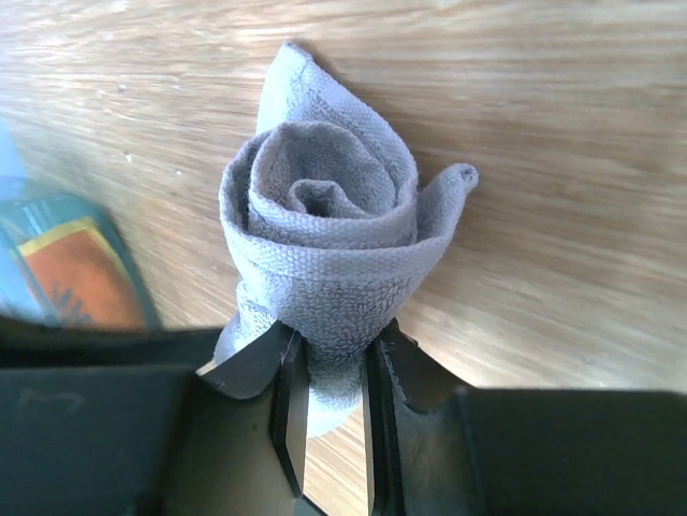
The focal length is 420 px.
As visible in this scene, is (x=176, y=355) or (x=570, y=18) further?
(x=176, y=355)

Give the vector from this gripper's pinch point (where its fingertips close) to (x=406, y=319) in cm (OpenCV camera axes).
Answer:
(2.7, 0.7, 1.7)

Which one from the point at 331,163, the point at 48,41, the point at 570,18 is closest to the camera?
the point at 570,18

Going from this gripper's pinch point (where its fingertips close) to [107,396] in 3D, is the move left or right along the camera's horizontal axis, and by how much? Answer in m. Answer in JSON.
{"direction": "left", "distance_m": 0.016}

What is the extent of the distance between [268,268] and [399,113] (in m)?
0.065

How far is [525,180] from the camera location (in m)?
0.112

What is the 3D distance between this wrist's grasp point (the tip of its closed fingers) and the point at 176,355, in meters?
0.102

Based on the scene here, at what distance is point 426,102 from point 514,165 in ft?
0.102

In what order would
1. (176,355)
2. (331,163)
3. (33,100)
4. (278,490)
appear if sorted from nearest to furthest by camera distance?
(278,490), (331,163), (176,355), (33,100)

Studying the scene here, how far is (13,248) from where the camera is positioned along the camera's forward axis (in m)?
0.298

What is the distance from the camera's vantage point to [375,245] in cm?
10.1

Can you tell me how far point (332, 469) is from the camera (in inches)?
11.08

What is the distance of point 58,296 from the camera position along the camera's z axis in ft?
1.055

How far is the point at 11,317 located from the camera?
0.572 feet

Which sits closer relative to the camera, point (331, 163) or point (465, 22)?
point (465, 22)

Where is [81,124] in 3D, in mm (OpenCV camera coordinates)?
(-199, -100, 313)

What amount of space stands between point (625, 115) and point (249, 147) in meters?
0.093

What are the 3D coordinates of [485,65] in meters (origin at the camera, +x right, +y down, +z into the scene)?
(0.036, -0.049, 0.106)

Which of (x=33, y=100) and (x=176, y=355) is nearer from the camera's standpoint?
(x=176, y=355)

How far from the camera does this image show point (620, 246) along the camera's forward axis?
0.103 m

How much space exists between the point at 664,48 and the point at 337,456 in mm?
259

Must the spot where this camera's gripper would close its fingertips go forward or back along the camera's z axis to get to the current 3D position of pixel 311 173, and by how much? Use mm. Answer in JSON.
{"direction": "back", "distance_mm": 23}

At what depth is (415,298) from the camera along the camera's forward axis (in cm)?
15.8

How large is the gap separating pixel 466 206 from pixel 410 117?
0.032 m

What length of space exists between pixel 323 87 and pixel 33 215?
1.002ft

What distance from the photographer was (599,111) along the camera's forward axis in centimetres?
9.4

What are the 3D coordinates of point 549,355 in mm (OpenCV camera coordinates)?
(64, 30, 130)
